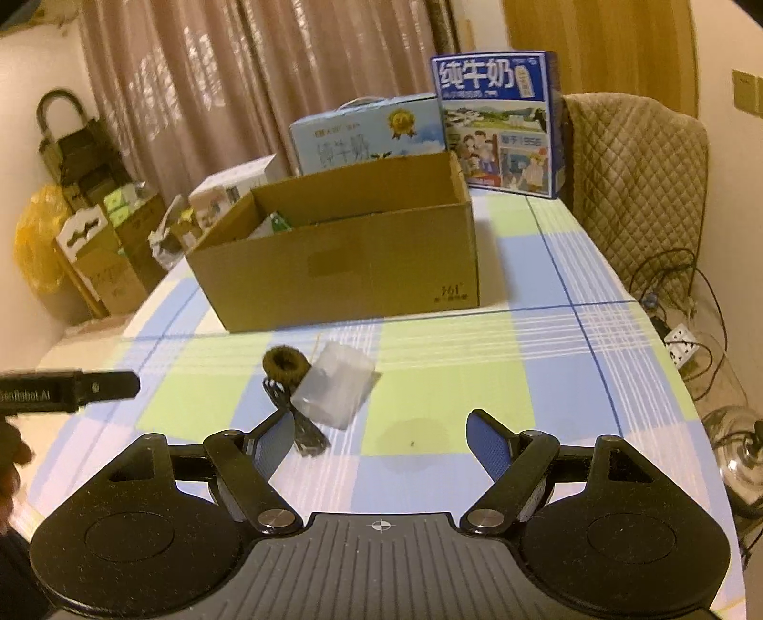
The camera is 0.26 meters above the table.
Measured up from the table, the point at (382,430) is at 0.00 meters.
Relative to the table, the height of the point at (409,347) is 0.00 meters.
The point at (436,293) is 0.03 meters above the table.
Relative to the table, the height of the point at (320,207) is 0.07 meters.
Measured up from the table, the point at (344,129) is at 0.17 meters.
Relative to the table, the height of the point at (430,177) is 0.09 meters.
